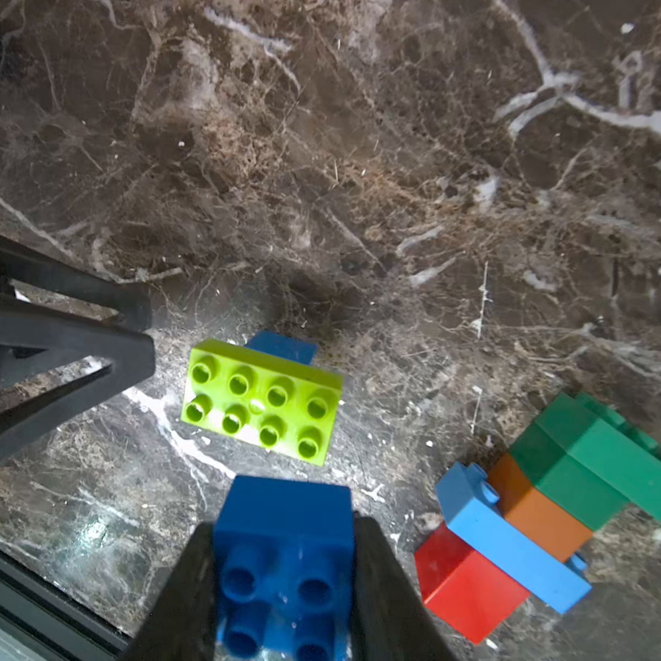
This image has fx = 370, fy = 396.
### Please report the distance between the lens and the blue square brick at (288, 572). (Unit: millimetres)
81mm or so.

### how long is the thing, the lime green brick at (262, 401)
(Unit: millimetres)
62mm or so.

